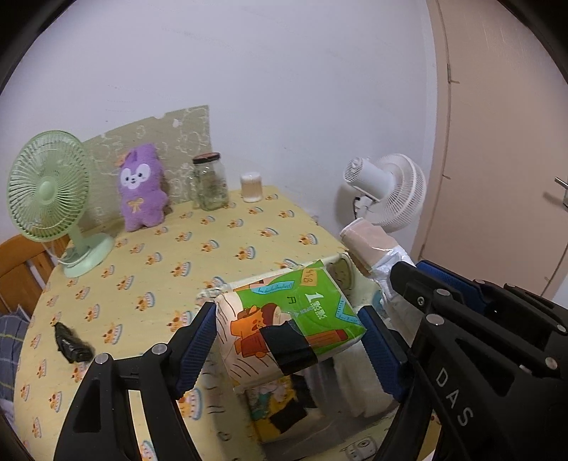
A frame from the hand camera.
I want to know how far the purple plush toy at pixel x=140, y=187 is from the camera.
438mm.

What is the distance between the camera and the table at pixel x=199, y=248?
397mm.

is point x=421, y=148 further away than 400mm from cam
Yep.

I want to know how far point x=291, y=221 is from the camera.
470mm.

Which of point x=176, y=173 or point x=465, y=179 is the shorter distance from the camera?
Point x=176, y=173.

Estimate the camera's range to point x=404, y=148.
834mm.

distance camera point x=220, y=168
504mm.

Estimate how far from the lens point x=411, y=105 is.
719mm.

